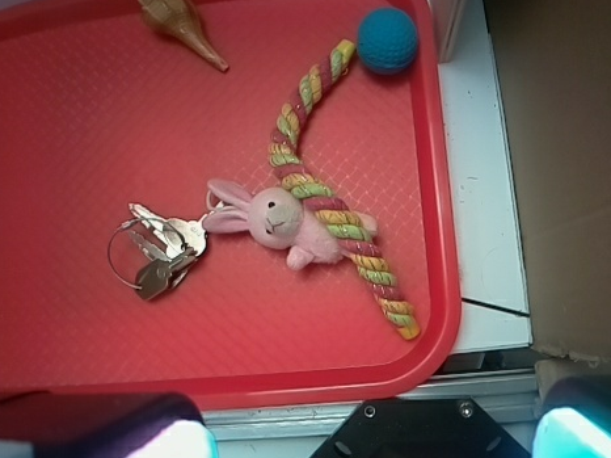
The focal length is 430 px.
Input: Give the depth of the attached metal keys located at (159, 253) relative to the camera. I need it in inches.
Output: The attached metal keys located at (159, 253) appears at a camera distance of 11.6 in.
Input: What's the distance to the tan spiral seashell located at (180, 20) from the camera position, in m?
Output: The camera is separated from the tan spiral seashell located at (180, 20) by 0.299 m.
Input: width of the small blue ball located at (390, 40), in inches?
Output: The physical width of the small blue ball located at (390, 40) comes out to 1.5 in.
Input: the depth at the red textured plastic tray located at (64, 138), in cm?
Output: The range from the camera to the red textured plastic tray located at (64, 138) is 30.7 cm.
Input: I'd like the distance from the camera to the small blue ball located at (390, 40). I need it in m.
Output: Relative to the camera, the small blue ball located at (390, 40) sits at a depth of 0.276 m.
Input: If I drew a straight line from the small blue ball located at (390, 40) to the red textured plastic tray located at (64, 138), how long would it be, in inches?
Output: The vector from the small blue ball located at (390, 40) to the red textured plastic tray located at (64, 138) has a length of 9.7 in.
